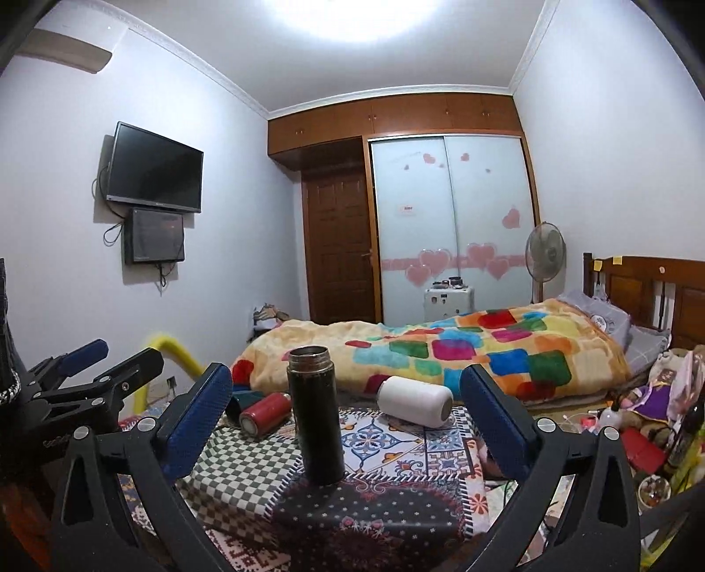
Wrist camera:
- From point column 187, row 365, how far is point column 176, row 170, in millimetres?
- Around 1193mm, point to point.
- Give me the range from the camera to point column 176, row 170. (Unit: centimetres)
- Estimated at 128.2cm.
